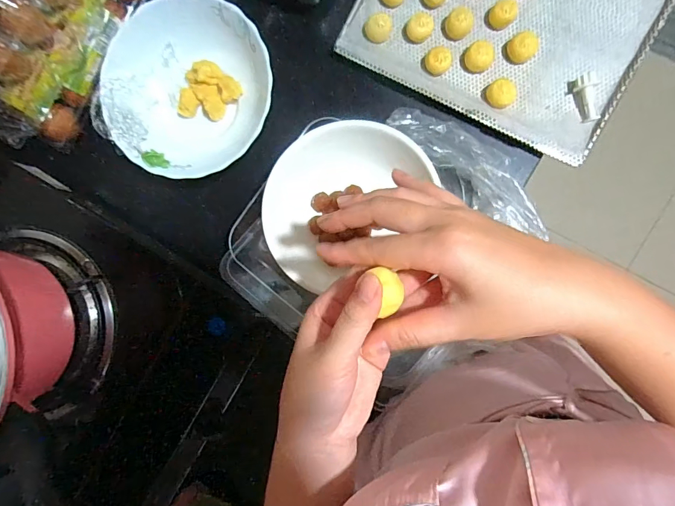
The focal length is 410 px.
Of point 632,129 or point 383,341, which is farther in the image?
point 632,129

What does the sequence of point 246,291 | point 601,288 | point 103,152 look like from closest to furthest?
point 601,288 < point 246,291 < point 103,152

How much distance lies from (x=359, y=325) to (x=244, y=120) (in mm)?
328

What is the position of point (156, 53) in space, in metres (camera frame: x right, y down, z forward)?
(-0.212, -0.232, 0.474)

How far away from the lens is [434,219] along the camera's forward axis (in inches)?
9.30

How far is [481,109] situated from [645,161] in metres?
1.126

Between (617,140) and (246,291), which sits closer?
(246,291)

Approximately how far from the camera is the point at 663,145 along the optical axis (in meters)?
1.239

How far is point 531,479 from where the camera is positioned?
0.197m

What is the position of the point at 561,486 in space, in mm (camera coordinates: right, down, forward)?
(104, 109, 190)

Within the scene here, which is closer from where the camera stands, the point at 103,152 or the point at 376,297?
the point at 376,297

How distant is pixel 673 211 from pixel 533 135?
1.137 m

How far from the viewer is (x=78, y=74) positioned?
46.6 centimetres

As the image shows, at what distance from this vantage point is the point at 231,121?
0.487 metres

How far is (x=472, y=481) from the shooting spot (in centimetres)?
21.8

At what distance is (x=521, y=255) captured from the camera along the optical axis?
219 mm

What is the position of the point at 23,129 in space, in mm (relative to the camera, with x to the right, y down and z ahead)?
(-349, -137, 445)

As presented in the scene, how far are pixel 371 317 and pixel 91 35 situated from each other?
46.5 cm

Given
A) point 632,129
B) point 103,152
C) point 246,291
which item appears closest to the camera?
point 246,291

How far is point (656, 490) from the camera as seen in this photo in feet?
0.557

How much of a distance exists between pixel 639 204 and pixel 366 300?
1421mm

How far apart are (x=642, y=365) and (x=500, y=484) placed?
0.103 meters

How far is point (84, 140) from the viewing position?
1.648ft
